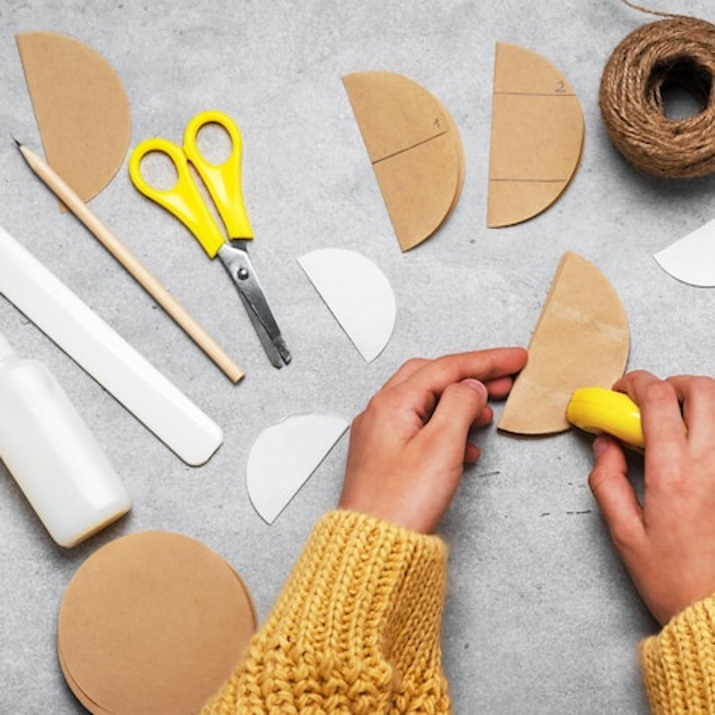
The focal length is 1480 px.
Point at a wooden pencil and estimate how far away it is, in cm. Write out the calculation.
Position in the image: (131, 266)
Opposite edges: (16, 141), (240, 381)
Span in pixels = √((240 - 16)² + (381 - 141)²) = 328 px
Actual span ≈ 17.0 cm
Distance = focal length × actual span / span in pixels = 1480 × 17.0 / 328 = 76.7 cm
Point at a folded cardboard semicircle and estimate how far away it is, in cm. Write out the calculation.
Position in the image: (530, 136)
Opposite edges: (525, 219), (536, 53)
Span in pixels = √((536 - 525)² + (219 - 53)²) = 166 px
Actual span ≈ 8.8 cm
Distance = focal length × actual span / span in pixels = 1480 × 8.8 / 166 = 78.5 cm
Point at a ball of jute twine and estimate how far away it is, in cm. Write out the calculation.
Position in the image: (691, 74)
Opposite edges: (658, 13), (696, 175)
Span in pixels = √((696 - 658)² + (175 - 13)²) = 166 px
Actual span ≈ 8.3 cm
Distance = focal length × actual span / span in pixels = 1480 × 8.3 / 166 = 74.0 cm
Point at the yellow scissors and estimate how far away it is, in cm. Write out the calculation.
Position in the image: (205, 219)
Opposite edges: (186, 127), (285, 363)
Span in pixels = √((285 - 186)² + (363 - 127)²) = 256 px
Actual span ≈ 13.4 cm
Distance = focal length × actual span / span in pixels = 1480 × 13.4 / 256 = 77.5 cm
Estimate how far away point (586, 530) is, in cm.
76.2
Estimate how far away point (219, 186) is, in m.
0.771
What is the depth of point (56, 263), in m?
0.775
